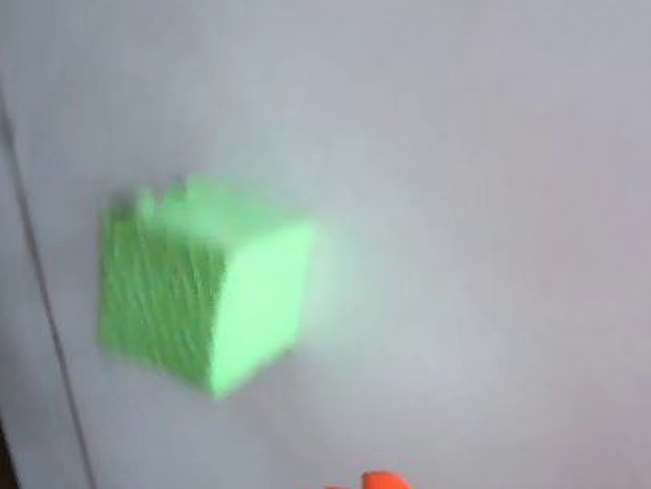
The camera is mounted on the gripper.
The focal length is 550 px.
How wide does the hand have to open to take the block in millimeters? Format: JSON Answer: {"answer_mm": 43}
